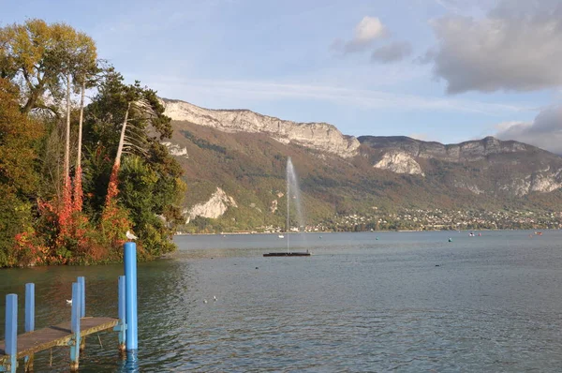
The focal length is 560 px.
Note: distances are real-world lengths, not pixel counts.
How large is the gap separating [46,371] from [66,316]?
10.8 m

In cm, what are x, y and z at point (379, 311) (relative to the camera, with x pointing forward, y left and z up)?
(3322, -588, -745)

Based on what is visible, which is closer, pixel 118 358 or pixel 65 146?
pixel 118 358

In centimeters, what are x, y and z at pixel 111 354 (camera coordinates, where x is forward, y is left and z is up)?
(2211, 670, -666)

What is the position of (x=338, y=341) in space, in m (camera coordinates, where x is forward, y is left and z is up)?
(24.86, -2.57, -6.91)

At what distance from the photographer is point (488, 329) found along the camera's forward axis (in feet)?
90.4

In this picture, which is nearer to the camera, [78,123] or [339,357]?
[339,357]

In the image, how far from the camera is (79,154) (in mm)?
64500

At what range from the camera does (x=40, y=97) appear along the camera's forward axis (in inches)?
2566

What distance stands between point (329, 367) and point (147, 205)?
5085cm

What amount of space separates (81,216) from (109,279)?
54.4ft

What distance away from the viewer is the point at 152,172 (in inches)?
2645

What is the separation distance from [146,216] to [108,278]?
19275mm

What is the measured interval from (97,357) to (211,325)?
25.9ft

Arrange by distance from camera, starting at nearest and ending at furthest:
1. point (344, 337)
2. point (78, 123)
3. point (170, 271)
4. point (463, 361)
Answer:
point (463, 361) → point (344, 337) → point (170, 271) → point (78, 123)

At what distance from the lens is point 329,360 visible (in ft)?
70.8

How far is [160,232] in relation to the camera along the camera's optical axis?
7175 centimetres

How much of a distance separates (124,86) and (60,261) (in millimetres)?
22251

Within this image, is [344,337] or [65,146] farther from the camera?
[65,146]

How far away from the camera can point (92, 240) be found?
63.5 metres

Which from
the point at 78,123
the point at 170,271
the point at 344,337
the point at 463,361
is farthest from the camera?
the point at 78,123

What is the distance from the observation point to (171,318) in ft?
101

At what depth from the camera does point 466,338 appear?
999 inches
